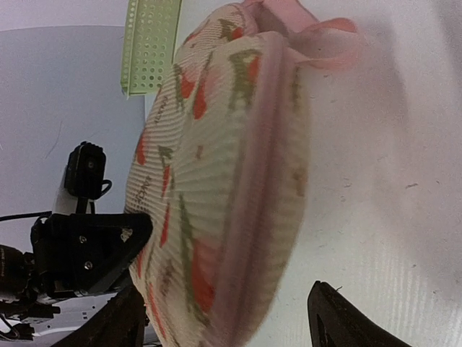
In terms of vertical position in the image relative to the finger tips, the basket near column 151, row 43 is further up.
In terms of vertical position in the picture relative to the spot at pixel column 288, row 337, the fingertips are further up.
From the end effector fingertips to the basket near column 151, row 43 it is 45 cm.
